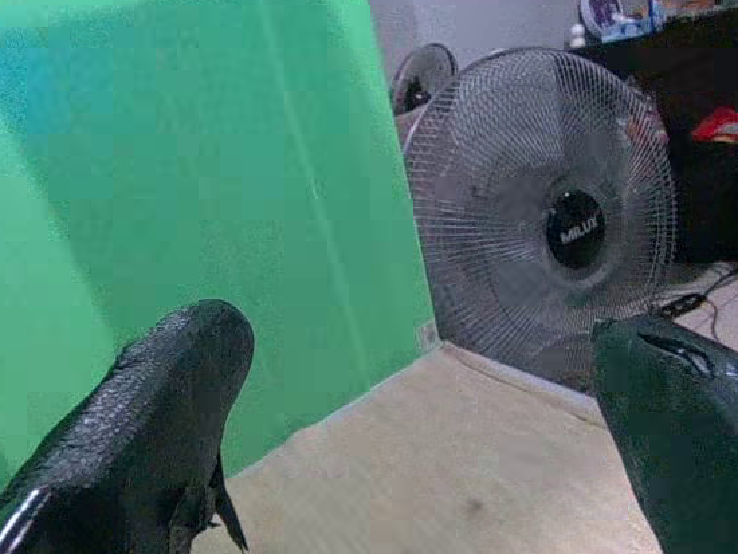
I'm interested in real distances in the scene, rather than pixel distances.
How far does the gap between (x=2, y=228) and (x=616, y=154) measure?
2.188 ft

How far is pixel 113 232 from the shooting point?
1.157 ft

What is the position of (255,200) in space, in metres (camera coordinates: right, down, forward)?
(-0.081, -0.055, 0.398)

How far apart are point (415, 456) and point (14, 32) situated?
358 mm

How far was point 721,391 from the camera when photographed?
69 millimetres

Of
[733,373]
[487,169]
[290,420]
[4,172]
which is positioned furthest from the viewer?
[487,169]

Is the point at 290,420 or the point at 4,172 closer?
the point at 4,172

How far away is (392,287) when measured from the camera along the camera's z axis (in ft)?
1.566

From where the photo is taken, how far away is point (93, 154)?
0.339 m

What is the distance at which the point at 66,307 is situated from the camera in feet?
1.136

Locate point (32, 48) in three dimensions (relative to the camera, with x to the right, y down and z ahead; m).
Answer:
(-0.189, -0.128, 0.313)

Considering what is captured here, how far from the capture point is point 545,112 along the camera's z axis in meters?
0.669

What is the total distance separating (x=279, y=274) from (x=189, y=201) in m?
0.085

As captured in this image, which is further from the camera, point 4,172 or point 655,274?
point 655,274

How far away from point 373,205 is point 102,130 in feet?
0.666

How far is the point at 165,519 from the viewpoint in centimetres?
7.0

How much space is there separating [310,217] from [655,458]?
0.361 meters

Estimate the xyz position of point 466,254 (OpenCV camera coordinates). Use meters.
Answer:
(0.113, -0.027, 0.641)

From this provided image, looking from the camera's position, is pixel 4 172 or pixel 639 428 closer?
pixel 639 428

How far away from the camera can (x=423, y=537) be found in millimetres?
321

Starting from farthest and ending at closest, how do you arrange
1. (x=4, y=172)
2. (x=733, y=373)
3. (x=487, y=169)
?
(x=487, y=169), (x=4, y=172), (x=733, y=373)

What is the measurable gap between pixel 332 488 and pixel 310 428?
80 mm

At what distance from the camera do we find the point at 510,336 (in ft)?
2.228
